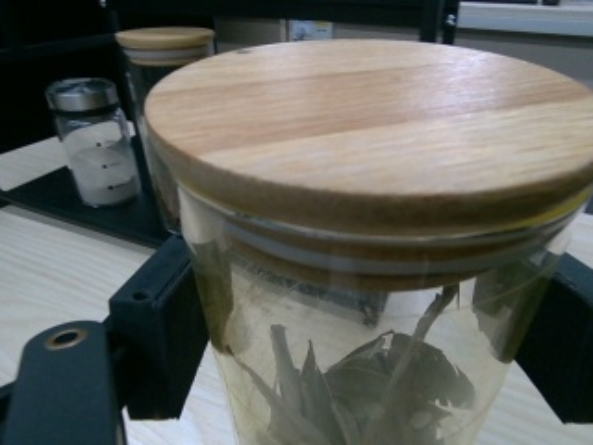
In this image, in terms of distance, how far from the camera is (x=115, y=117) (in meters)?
0.367

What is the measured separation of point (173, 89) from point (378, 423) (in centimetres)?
6.4

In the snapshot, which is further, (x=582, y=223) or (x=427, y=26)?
(x=582, y=223)

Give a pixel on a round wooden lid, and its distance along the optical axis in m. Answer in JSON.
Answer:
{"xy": [380, 119], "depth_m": 0.057}

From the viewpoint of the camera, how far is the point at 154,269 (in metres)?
0.078

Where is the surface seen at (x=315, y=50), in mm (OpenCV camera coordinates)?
(4, -38, 89)

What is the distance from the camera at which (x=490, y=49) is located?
1342 millimetres

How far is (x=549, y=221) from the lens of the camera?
0.046 metres

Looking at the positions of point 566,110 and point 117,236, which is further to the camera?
point 117,236

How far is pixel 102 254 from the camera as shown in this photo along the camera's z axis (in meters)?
0.343

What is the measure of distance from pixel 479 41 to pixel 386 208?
1587 millimetres

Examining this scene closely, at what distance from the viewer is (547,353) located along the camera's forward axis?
7.6 centimetres

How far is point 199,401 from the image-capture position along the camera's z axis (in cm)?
22.6

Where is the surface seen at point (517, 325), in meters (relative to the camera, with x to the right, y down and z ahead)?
(0.035, 0.016, 0.062)

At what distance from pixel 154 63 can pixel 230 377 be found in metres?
0.258

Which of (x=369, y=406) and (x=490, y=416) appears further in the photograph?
(x=490, y=416)

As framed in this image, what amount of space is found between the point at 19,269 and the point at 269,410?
0.337m

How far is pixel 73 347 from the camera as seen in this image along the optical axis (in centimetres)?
6.3
